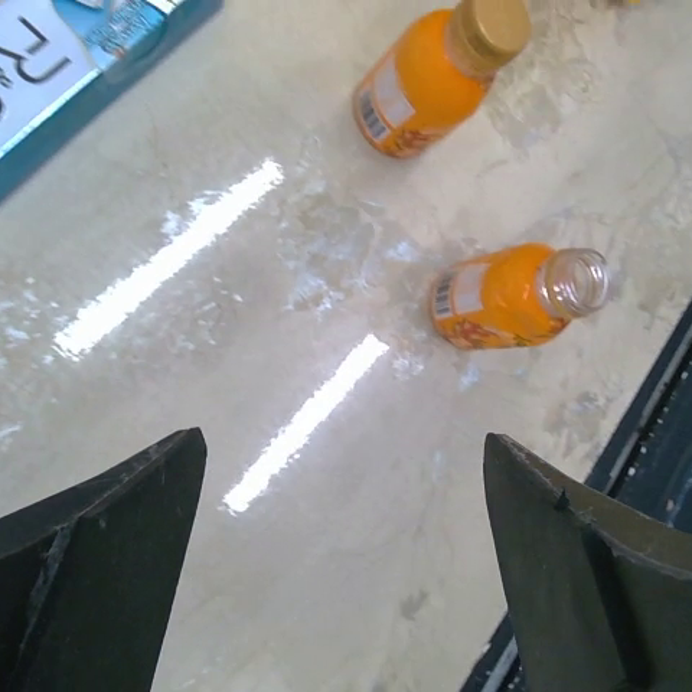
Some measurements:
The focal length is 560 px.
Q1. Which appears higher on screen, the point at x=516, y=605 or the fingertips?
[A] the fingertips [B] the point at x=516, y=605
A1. A

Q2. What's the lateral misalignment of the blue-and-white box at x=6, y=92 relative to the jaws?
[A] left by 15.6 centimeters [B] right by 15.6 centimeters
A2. A

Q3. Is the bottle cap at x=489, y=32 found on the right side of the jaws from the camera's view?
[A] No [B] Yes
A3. B

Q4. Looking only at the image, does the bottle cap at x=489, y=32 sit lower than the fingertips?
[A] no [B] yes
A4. A

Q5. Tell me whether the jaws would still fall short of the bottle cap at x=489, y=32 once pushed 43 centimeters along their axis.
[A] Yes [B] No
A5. B

